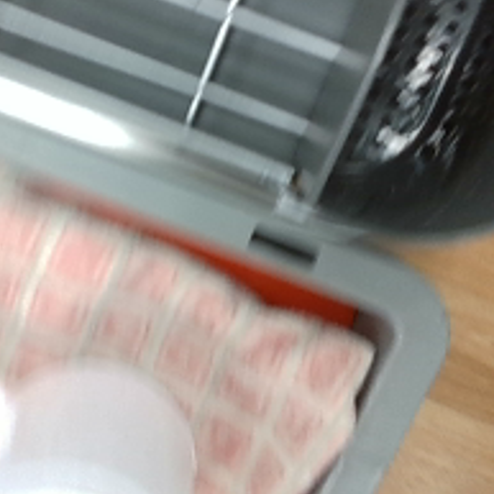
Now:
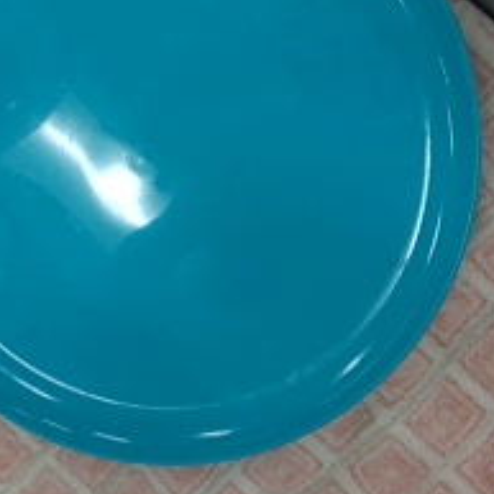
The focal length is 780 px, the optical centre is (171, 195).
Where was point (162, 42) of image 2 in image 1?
out of view
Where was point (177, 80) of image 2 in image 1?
out of view
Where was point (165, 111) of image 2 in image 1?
out of view
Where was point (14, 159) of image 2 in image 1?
out of view
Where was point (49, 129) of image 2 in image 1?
out of view
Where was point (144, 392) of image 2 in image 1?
out of view
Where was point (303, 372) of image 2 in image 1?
out of view
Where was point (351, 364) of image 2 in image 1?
out of view
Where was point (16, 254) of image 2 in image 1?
out of view
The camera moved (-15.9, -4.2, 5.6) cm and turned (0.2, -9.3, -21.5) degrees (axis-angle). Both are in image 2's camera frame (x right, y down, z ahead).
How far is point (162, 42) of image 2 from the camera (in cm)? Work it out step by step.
Same point in image 1: out of view, so can't triangulate
Depth by eye ~ 21.6 cm
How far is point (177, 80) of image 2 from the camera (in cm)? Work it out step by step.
Same point in image 1: out of view, so can't triangulate
Depth by eye ~ 21.6 cm
